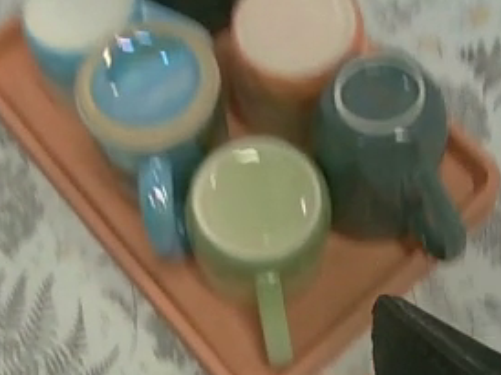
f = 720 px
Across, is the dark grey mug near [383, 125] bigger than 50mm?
yes
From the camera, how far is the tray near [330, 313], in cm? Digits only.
46.1
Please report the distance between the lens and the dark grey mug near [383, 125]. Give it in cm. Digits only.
37.4
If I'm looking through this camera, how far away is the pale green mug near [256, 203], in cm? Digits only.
40.0
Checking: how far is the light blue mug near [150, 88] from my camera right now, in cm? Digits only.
40.4
